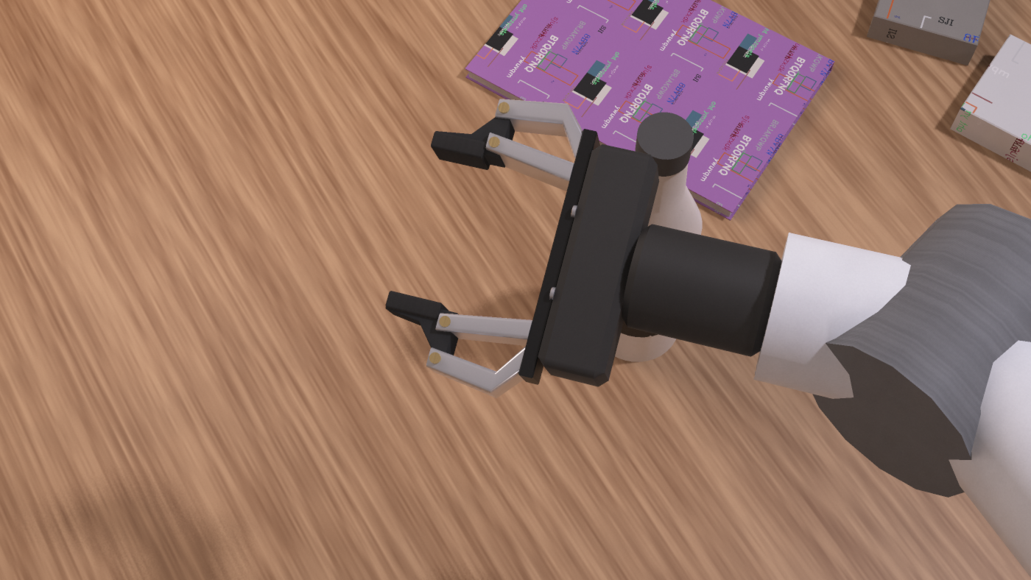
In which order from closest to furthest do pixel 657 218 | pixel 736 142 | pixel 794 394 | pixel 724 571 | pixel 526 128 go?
pixel 526 128 → pixel 657 218 → pixel 724 571 → pixel 794 394 → pixel 736 142

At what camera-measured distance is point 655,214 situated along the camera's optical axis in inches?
29.36

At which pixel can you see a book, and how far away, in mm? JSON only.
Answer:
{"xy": [660, 71], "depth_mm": 990}

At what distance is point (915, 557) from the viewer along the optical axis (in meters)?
0.834

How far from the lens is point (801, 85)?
38.69 inches

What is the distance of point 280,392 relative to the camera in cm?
89.0

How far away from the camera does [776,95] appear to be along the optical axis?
0.979 m

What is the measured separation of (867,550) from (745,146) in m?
0.301

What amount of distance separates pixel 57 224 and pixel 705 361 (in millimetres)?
470

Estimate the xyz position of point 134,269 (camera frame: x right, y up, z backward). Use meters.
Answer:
(-0.269, 0.014, -0.933)

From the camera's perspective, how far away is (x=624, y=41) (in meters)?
1.003

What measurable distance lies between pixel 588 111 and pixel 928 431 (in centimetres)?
54.0

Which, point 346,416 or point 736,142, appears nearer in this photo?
point 346,416

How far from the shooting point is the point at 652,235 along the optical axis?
0.514 metres

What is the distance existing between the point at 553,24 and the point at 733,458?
0.364 m

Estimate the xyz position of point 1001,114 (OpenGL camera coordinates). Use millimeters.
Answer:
(348, 126, -949)

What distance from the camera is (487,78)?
0.989 meters

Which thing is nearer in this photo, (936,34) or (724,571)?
(724,571)
